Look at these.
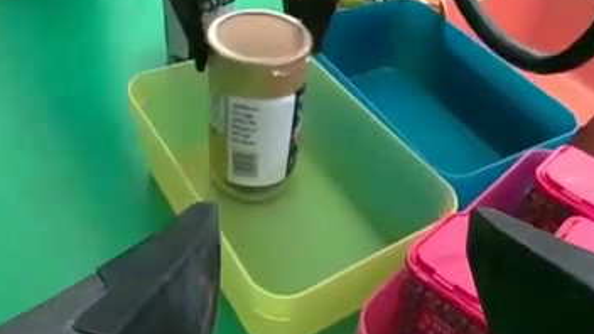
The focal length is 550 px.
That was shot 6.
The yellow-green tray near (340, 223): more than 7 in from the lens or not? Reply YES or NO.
YES
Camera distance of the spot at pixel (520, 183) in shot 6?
12.4 in
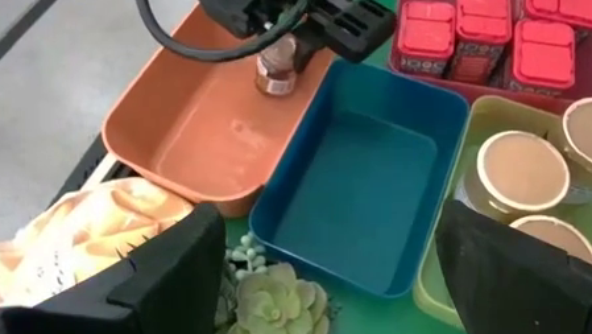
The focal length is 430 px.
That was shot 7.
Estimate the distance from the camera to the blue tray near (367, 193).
16.7 in
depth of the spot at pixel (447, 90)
14.7 in
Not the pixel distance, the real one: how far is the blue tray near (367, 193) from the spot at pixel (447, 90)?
4.8 in
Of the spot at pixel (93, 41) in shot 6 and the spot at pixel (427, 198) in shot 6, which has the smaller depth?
The spot at pixel (427, 198) in shot 6
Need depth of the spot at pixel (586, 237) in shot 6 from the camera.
10.3 in
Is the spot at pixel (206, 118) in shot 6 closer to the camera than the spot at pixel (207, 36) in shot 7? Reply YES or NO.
YES
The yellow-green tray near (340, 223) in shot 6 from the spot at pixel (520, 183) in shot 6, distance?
4.4 in
